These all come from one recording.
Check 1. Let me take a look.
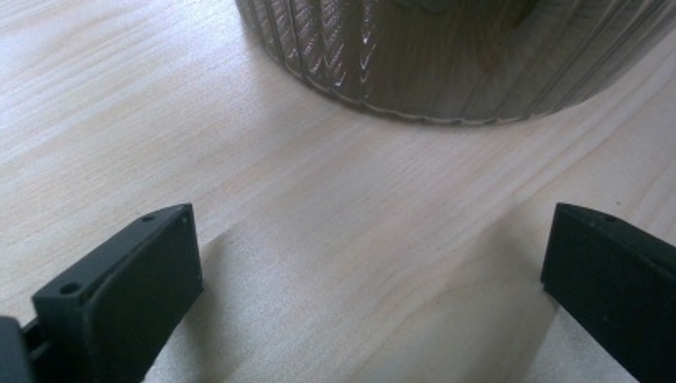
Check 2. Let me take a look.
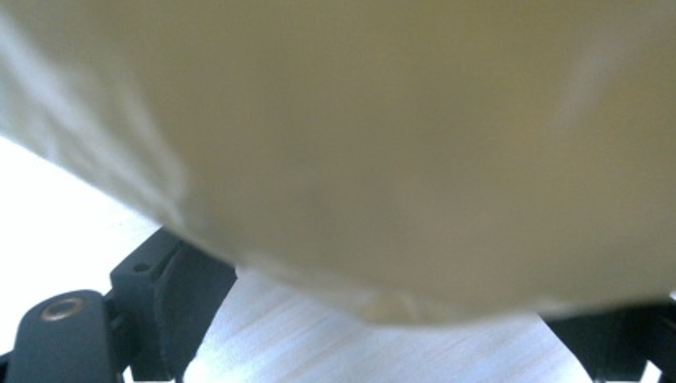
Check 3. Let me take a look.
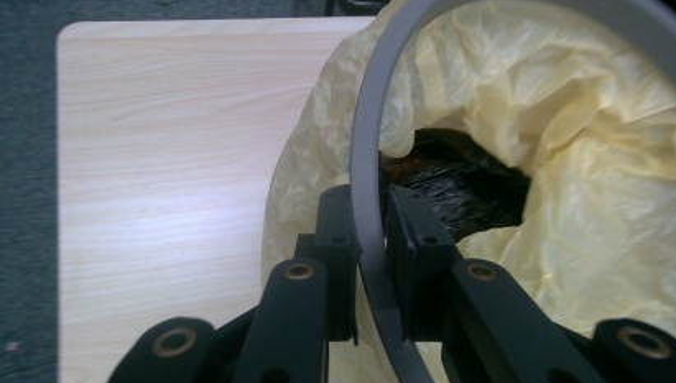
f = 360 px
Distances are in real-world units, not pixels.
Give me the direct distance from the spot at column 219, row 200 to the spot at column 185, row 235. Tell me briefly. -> ~4.7 cm
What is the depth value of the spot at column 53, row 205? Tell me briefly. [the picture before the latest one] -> Approximately 17.1 cm.
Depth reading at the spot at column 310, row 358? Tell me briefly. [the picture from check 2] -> That's 15.8 cm.
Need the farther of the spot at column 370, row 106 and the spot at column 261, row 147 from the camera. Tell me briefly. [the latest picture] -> Looks like the spot at column 261, row 147.
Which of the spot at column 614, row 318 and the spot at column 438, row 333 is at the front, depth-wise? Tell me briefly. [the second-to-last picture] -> Pretty sure it's the spot at column 614, row 318.
